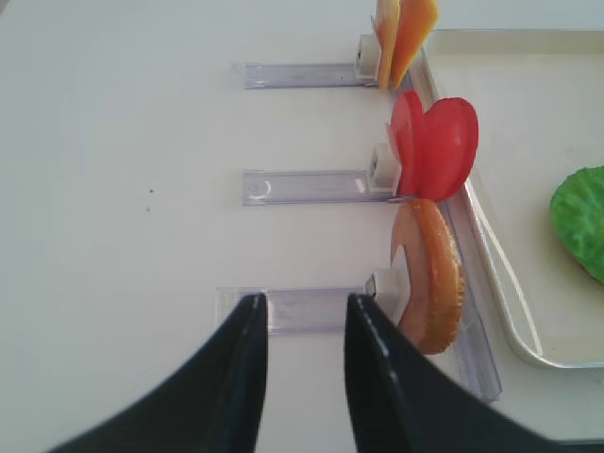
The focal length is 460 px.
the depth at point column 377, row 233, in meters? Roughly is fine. About 0.37 m.
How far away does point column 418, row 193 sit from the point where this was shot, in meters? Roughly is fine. About 0.37 m.
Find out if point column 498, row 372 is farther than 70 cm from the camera No.
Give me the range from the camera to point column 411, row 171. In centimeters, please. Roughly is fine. About 34 cm.
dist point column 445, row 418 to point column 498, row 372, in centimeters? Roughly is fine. About 28 cm.
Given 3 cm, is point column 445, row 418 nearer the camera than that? No.
